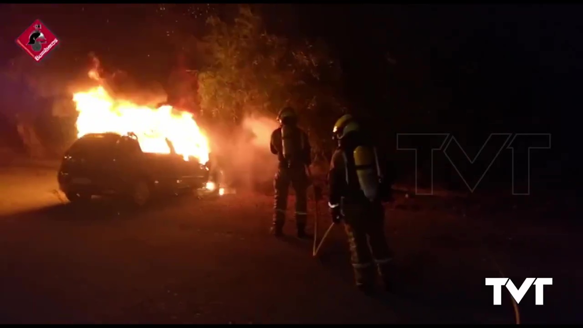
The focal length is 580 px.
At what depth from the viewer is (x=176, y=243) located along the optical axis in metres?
9.02

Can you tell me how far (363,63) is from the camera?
44.7 ft

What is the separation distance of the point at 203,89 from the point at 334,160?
8700mm

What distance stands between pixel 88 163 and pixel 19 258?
4.36 meters

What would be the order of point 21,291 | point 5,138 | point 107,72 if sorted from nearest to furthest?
point 21,291 → point 107,72 → point 5,138

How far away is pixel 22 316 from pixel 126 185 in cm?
642

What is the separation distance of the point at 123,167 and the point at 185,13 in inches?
234

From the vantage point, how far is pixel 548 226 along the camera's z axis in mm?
10883

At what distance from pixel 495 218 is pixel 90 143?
8524 mm

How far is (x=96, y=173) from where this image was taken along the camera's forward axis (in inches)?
474

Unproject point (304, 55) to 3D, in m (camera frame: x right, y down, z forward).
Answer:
(0.29, -2.48, 13.36)

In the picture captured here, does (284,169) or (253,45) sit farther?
(253,45)

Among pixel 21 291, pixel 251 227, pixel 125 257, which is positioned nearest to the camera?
pixel 21 291

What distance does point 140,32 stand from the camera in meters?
18.7

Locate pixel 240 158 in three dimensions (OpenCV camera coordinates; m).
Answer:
(-1.37, -0.14, 15.52)

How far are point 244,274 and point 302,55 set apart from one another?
718cm

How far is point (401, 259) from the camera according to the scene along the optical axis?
827cm

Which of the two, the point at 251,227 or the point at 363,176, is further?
the point at 251,227

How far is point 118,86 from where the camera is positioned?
59.0ft

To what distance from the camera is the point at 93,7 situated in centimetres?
1930

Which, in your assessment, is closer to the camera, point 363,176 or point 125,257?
point 363,176

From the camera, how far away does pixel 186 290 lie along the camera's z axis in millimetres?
6695

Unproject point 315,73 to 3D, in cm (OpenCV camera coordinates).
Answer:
(55, -209, 1340)
